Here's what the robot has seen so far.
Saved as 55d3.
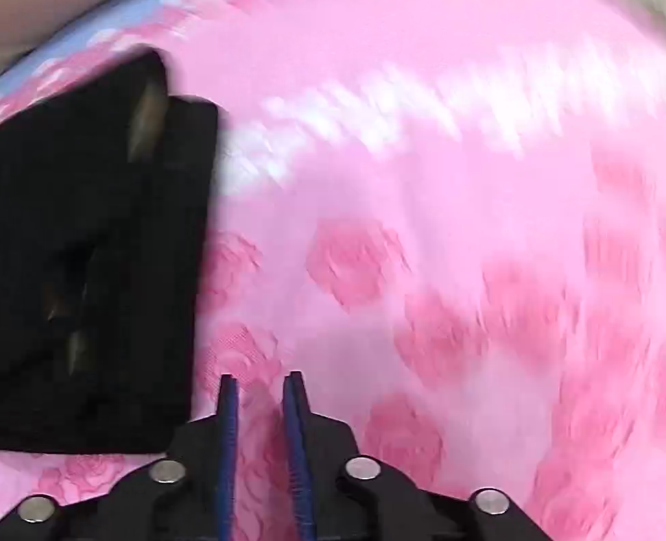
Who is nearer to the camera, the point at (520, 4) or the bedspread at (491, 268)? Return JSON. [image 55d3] {"result": "bedspread at (491, 268)"}
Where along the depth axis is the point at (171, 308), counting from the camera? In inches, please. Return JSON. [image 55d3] {"result_in": 5.7}
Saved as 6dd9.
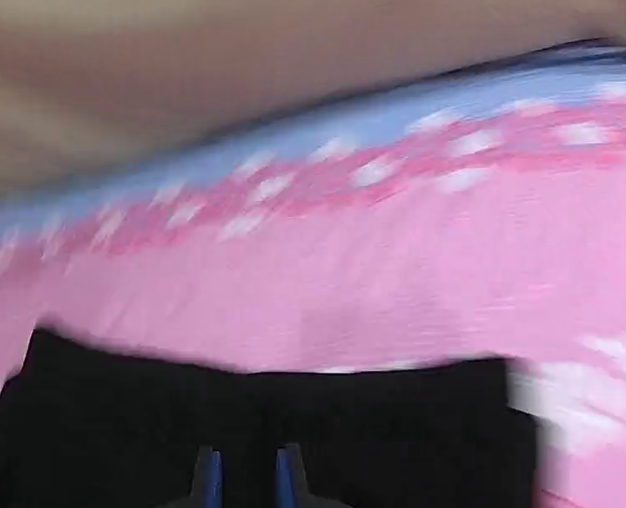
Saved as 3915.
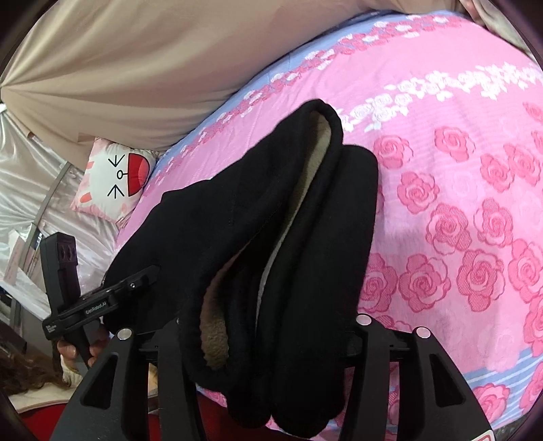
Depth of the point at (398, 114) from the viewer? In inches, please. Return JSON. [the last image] {"result_in": 5.9}
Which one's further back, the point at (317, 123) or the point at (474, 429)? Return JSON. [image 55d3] {"result": "point at (317, 123)"}
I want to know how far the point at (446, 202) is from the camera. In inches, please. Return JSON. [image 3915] {"result_in": 3.9}
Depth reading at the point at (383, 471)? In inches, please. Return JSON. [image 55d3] {"result_in": 3.1}
